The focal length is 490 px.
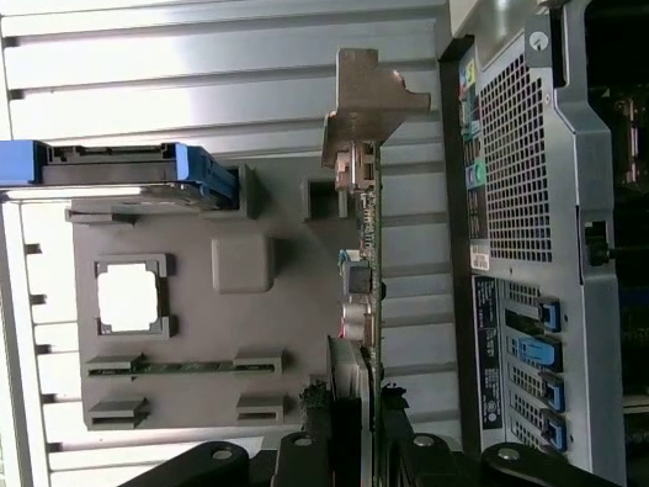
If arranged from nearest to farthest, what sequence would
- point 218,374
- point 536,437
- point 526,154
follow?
point 526,154 < point 536,437 < point 218,374

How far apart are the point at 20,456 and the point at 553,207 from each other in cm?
42.8

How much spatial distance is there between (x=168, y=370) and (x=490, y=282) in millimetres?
249

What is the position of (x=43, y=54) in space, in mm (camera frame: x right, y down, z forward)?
(-217, -146, 379)

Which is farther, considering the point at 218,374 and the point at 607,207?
the point at 218,374

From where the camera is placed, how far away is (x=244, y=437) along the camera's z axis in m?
0.382

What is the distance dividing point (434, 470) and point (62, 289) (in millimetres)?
366

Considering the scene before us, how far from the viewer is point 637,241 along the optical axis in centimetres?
36.2

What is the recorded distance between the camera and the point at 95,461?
381mm

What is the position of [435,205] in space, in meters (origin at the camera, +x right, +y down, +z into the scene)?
(0.086, -0.029, 0.379)

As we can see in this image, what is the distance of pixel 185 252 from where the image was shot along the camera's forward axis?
0.372 m

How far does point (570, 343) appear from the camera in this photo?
0.226 meters

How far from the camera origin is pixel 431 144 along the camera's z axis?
14.93 inches

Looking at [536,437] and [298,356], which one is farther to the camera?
[298,356]

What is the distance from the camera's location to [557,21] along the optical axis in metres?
0.231

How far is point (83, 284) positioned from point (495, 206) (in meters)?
0.306

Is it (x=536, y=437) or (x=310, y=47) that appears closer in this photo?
(x=536, y=437)

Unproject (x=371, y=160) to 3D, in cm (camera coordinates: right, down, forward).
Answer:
(1.4, -2.4, 14.3)

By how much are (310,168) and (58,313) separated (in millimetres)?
229

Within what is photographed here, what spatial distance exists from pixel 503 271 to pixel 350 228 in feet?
0.395

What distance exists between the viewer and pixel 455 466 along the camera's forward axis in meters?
0.094

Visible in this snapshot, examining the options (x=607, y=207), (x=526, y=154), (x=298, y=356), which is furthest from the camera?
(x=298, y=356)

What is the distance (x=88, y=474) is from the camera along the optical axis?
14.99 inches
